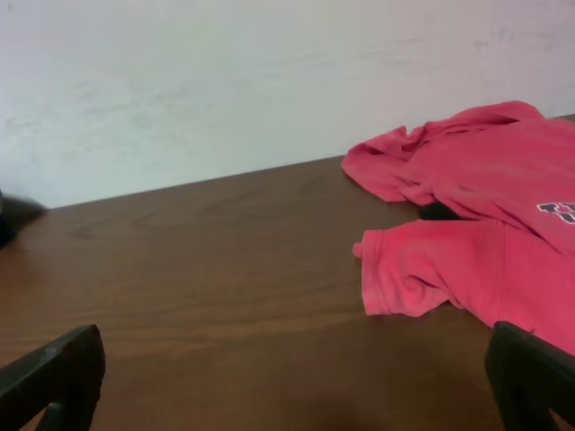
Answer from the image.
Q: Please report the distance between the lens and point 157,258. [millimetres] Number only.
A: 461
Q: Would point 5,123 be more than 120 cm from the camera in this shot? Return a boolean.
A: False
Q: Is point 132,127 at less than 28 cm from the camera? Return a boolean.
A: False
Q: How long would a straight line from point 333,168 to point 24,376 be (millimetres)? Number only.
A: 531
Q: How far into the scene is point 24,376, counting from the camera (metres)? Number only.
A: 0.07
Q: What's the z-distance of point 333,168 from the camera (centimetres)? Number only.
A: 58
